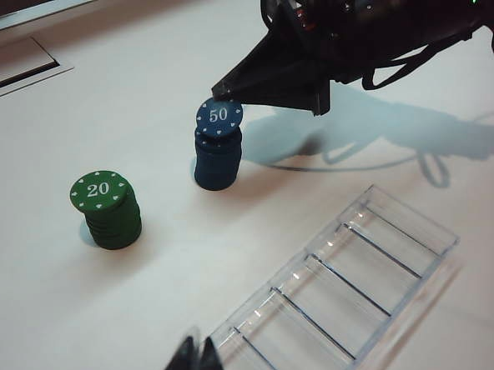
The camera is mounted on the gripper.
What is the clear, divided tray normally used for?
It is normally used for holding and organising small items such as poker chips in separate rows.
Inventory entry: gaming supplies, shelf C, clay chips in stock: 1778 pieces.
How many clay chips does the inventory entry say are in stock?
The entry says 1778 pieces are in stock.
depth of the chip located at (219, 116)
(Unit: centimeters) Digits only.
29.5
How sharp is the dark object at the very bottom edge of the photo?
Blurry and out of focus.
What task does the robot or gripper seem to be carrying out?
It seems to be handling stacks of poker chips, perhaps to put them in the clear rack.
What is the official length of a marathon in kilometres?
A marathon is officially 42.195 kilometres long.
